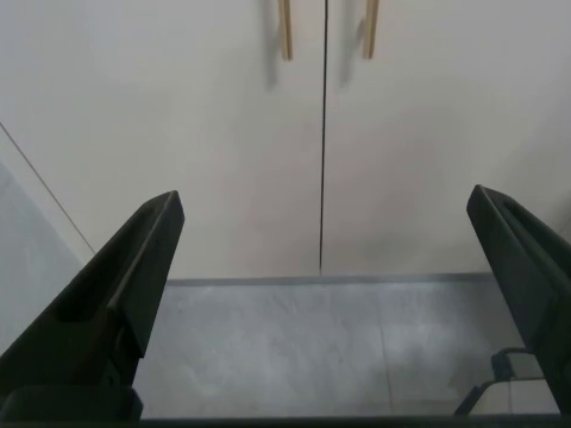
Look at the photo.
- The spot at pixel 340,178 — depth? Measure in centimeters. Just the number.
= 51.3
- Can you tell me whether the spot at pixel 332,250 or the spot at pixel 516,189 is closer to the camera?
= spot at pixel 516,189
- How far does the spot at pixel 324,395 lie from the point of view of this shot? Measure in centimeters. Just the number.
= 65.3
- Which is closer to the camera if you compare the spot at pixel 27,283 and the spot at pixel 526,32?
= spot at pixel 526,32
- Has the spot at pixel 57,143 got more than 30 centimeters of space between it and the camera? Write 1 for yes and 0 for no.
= 1
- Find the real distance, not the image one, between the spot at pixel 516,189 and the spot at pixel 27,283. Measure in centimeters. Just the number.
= 71.2
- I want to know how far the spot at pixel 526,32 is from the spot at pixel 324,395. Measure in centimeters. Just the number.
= 58.6
